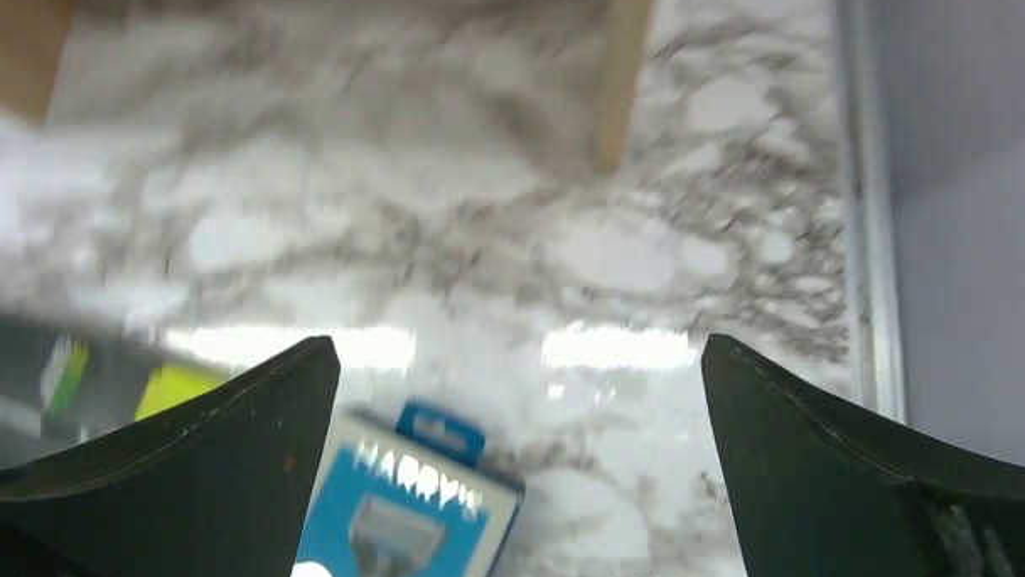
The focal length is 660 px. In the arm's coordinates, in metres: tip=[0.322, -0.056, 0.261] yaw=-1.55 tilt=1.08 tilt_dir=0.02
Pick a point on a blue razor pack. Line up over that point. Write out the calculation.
Blue razor pack: pixel (407, 528)
Spot straight below the gripper: (540, 385)
Gap right in the picture ≈ -0.071 m
Gap up in the picture ≈ -0.075 m
Picture right, in the arm's axes = (cos(yaw), sin(yaw)) = (cos(-1.55), sin(-1.55)) = (0.021, -1.000)
Picture up, in the arm's axes = (-sin(yaw), cos(yaw)) = (1.000, 0.021)
Move = gap right * picture right + gap up * picture up = -0.071 * (0.021, -1.000) + (-0.075) * (1.000, 0.021) = (-0.076, 0.069) m
New position = tip + move = (0.322, -0.056) + (-0.076, 0.069) = (0.246, 0.013) m
Distance to move = sqrt((-0.076)^2 + 0.069^2) = 0.103 m
Lined up before the move (within 0.02 m)? 0.103 >= 0.02, so no
